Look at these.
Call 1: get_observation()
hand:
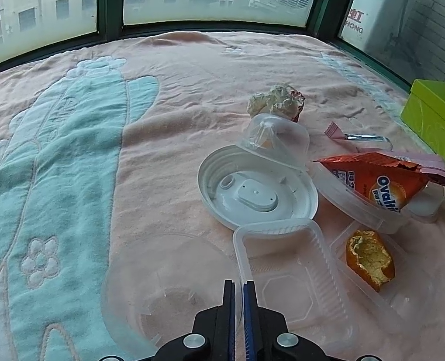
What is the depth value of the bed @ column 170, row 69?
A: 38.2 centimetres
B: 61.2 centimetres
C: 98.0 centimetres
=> A
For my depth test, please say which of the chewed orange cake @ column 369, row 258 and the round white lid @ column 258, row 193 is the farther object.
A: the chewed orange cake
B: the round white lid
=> B
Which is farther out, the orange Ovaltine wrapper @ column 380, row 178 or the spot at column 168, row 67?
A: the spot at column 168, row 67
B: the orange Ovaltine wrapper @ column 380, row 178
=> A
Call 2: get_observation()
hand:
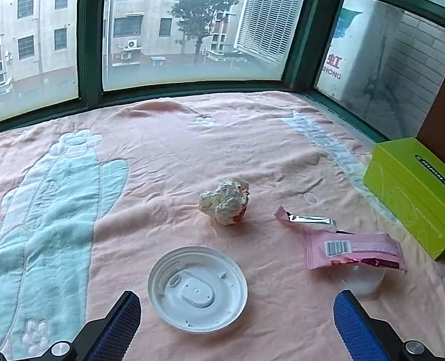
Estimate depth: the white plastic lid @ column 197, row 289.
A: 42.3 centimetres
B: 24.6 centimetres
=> B
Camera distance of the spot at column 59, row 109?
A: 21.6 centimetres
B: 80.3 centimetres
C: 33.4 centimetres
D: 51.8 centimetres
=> D
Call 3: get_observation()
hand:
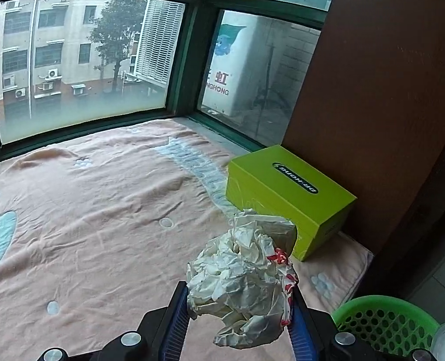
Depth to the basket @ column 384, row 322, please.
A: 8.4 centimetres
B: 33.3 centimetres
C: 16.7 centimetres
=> B
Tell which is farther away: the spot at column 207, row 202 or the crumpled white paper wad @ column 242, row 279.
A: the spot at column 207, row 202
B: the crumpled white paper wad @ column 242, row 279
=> A
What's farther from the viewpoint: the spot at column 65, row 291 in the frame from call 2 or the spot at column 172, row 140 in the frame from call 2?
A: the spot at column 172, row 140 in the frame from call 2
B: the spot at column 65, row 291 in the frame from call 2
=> A
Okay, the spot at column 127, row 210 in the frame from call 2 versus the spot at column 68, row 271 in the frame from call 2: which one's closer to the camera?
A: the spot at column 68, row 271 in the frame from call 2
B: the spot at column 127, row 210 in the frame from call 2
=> A
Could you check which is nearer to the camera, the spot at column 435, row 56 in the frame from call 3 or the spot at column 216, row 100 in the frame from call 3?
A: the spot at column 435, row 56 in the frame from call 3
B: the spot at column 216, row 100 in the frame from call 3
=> A
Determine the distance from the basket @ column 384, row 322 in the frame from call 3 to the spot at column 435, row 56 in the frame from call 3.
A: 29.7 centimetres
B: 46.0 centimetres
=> B
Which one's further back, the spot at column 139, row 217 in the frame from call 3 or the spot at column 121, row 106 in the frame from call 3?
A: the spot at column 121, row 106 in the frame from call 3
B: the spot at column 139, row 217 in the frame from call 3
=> A
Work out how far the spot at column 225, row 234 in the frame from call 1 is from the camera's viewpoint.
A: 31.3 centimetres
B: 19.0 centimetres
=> B
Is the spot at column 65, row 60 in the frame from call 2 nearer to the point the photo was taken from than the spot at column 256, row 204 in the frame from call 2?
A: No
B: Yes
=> A
